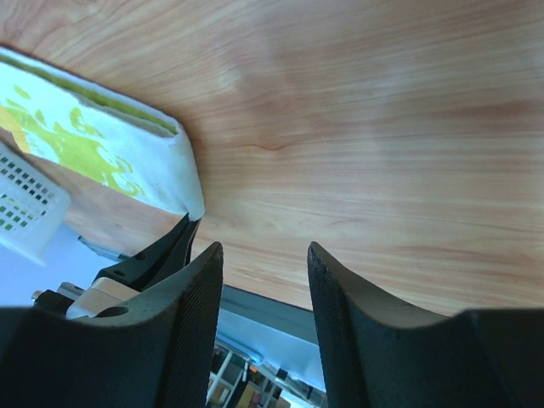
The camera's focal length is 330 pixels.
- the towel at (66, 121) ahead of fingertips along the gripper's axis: 130 millimetres
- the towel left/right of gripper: left
